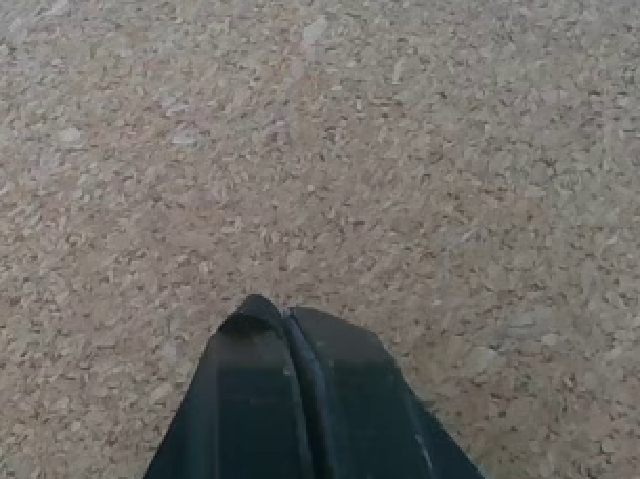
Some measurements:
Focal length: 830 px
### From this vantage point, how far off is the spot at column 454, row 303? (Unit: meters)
About 0.113 m.

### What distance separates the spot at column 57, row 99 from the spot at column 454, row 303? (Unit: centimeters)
Close to 7.5 cm.

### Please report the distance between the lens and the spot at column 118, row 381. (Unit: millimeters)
Somewhere near 105 mm.

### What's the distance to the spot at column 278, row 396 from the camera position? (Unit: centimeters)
Close to 7.9 cm.

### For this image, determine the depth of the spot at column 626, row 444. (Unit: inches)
Roughly 4.0 in.

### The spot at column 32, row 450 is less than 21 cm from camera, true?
yes

